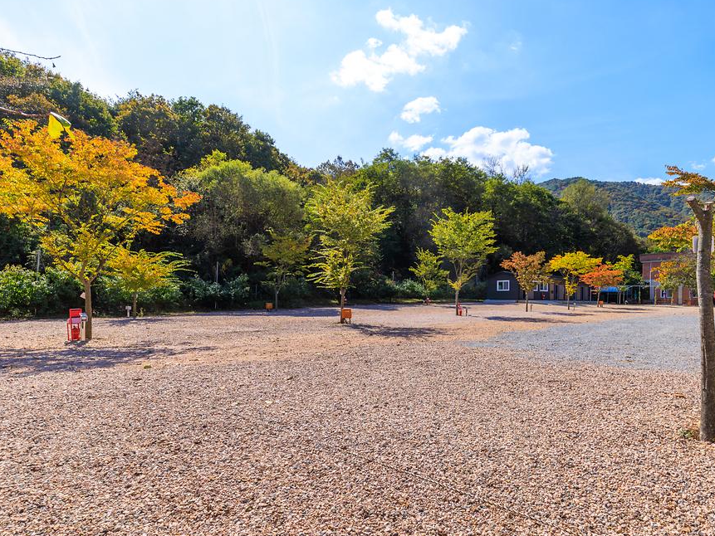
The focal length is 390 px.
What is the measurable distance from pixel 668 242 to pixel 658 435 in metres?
11.8

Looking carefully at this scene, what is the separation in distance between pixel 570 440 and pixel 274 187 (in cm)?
2658

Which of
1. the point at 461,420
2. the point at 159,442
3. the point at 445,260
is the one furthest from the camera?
the point at 445,260

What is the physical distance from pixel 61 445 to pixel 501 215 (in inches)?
2031

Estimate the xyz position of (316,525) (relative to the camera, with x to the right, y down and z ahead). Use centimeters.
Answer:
(-23, 151, 229)

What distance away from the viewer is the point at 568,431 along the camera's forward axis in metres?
3.78

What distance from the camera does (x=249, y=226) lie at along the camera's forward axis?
93.2ft

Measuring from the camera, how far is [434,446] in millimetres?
3432

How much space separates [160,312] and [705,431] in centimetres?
2046

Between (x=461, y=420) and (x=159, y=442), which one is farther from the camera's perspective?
(x=461, y=420)

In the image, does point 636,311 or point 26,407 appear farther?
point 636,311

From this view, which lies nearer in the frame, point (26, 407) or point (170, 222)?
point (26, 407)

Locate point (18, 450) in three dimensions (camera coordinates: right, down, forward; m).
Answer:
(-2.82, 1.52, 3.36)

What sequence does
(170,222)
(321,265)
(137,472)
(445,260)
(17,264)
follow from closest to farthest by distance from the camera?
(137,472), (321,265), (17,264), (170,222), (445,260)

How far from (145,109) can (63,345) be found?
3492cm

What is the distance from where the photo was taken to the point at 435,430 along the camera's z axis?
3.83 m

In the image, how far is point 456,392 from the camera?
5176mm

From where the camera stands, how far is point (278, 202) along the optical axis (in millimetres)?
27844

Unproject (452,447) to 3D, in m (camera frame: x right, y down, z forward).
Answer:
(0.85, 1.59, 3.41)

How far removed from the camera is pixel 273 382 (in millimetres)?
5745

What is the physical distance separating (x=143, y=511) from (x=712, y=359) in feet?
16.0

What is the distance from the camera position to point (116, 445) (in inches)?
135

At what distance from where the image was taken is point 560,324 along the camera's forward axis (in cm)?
1619
